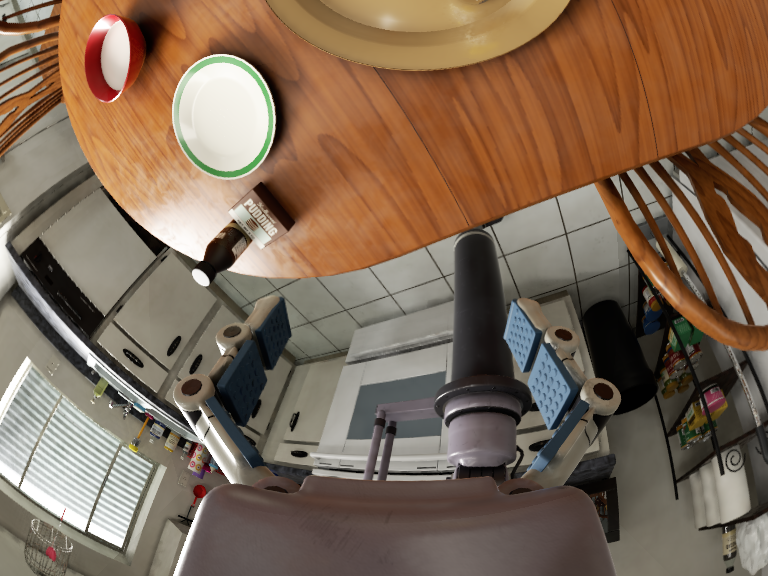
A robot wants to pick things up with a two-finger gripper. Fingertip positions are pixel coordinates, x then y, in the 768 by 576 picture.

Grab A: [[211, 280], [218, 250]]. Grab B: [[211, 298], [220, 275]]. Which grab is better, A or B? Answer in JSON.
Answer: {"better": "A", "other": "finger_hits_object"}

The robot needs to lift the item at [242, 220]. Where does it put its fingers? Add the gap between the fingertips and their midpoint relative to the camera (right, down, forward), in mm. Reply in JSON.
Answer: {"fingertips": [[195, 248], [226, 281]], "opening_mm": 70, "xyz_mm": [-260, -34, 398]}

